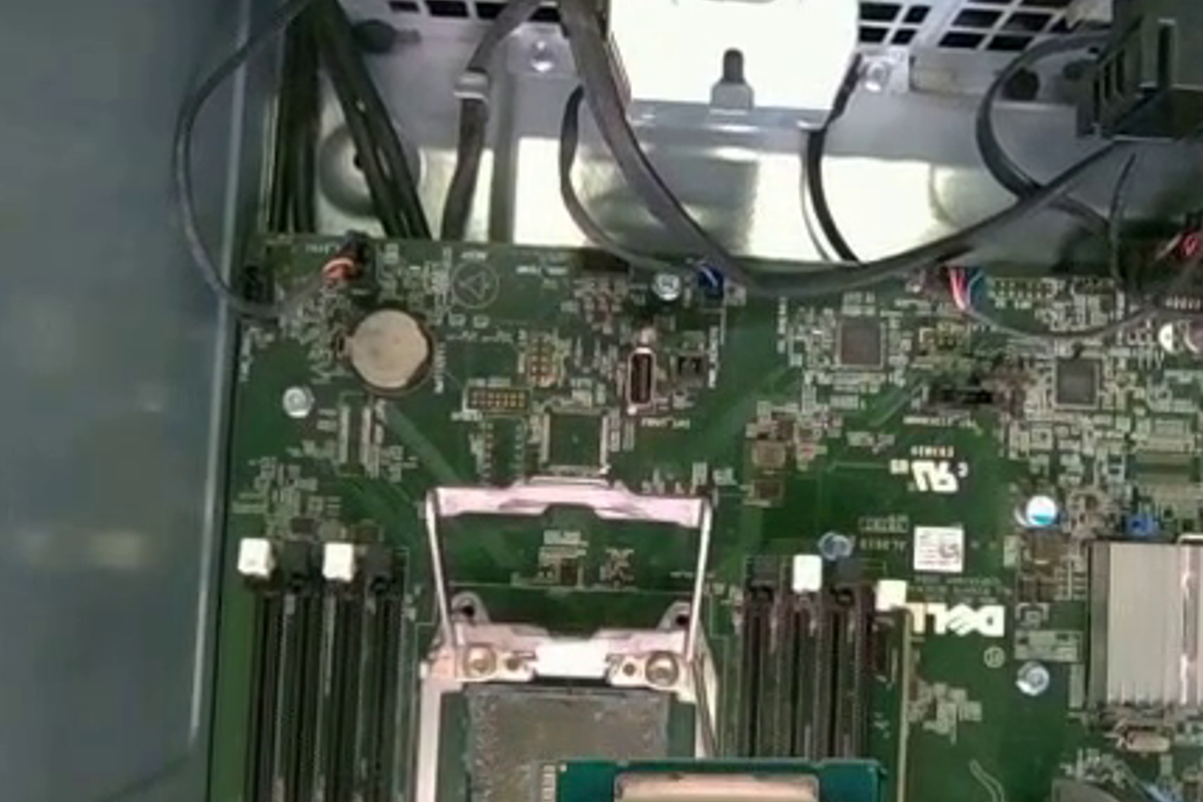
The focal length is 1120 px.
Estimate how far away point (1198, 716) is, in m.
0.292
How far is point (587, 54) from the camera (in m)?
0.224
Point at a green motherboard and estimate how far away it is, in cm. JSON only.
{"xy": [988, 548], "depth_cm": 29.2}
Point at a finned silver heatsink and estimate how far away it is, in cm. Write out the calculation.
Location: (1181, 612)
Opposite edges: (1181, 705), (1185, 545)
Size in pixels = √((1185 - 1181)² + (705 - 545)²) = 160 px
True size ≈ 4.1 cm
Depth = focal length × true size / size in pixels = 1120 × 4.1 / 160 = 28.7 cm
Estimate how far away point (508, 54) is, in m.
0.306
